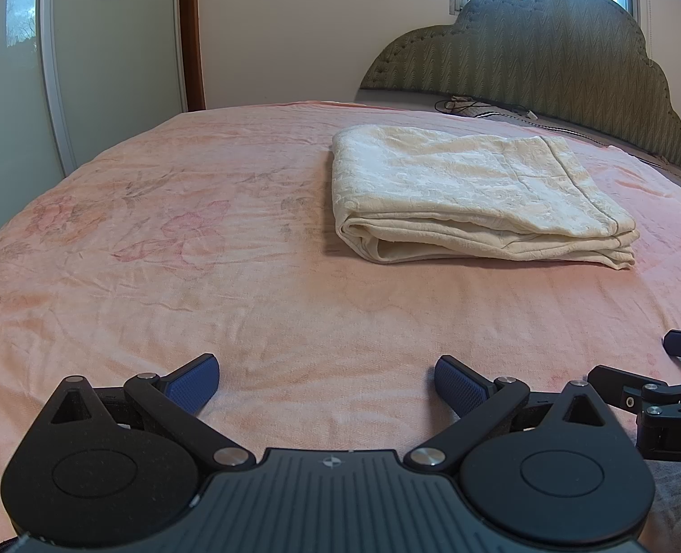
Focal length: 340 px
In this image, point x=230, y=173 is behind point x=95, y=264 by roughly 123mm.
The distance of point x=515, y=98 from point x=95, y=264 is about 1662mm.
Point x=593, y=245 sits 203mm from the camera.
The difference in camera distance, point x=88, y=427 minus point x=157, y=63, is -952mm.
